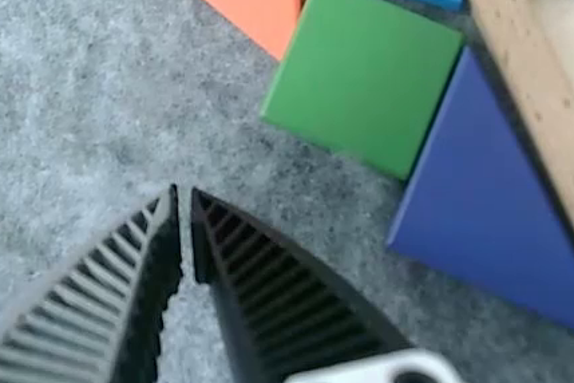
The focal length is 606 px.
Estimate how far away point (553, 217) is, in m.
0.113
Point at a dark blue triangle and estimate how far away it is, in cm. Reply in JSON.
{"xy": [492, 196], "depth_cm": 11.5}
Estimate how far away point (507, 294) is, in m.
0.113
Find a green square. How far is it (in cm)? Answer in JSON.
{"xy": [368, 74], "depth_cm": 12.1}
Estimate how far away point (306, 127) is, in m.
0.123
